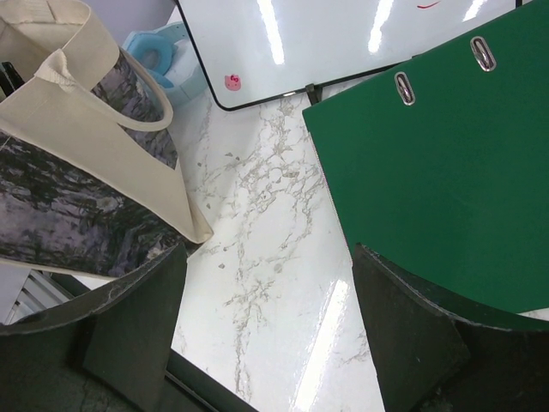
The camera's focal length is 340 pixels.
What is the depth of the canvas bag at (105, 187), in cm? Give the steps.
Actual span: about 31.0 cm
Edges: (105, 29), (105, 275)
Apparent span = 275 - 29 = 246 px
Distance from the camera = focal length * actual span / apparent span = 340 * 31.0 / 246 = 42.8 cm
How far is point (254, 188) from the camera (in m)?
0.51
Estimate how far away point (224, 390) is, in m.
0.43
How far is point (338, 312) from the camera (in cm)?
39.5
